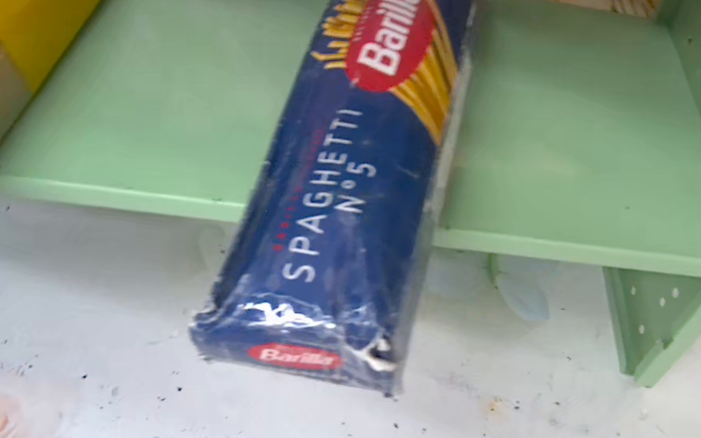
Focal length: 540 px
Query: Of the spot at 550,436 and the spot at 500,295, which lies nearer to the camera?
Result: The spot at 550,436.
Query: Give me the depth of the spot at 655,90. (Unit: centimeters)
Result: 29.9 cm.
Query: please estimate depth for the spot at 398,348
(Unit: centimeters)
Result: 15.8 cm.
